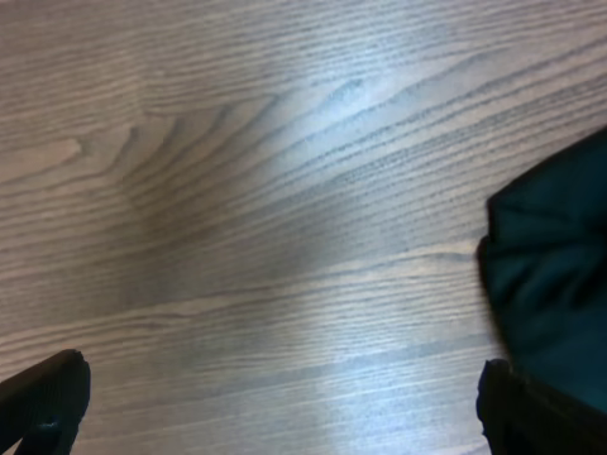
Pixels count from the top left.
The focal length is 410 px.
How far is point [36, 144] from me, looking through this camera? Looks like 260 mm.
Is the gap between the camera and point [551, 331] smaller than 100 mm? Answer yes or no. No
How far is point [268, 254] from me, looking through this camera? About 284 mm.
